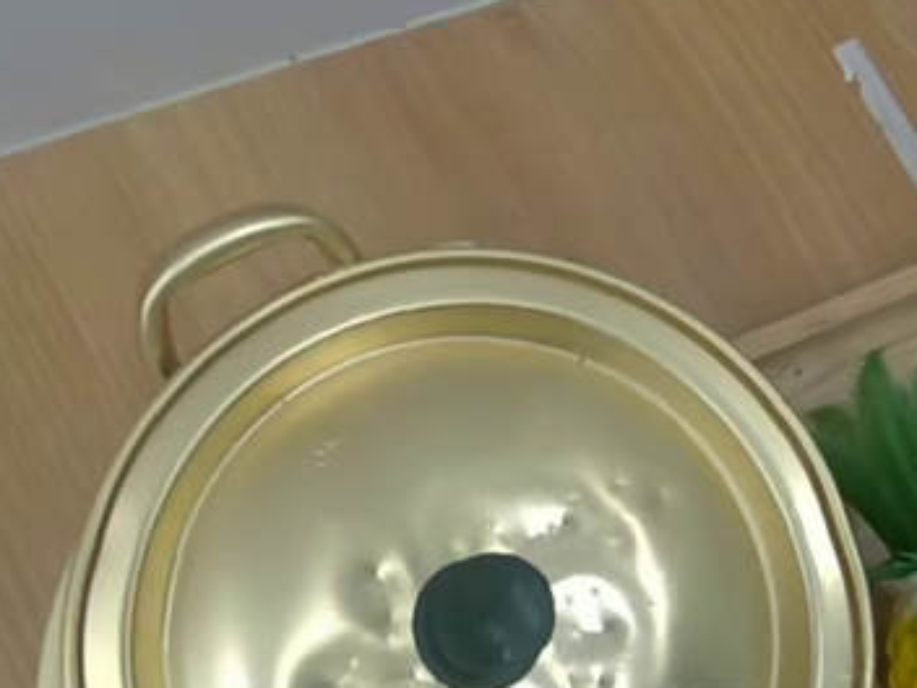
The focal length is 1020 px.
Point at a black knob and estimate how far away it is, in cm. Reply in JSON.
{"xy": [485, 605], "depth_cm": 19.2}
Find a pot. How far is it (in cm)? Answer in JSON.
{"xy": [428, 545], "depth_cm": 22.0}
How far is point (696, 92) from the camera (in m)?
0.35
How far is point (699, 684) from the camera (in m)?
0.22
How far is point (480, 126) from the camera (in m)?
0.34
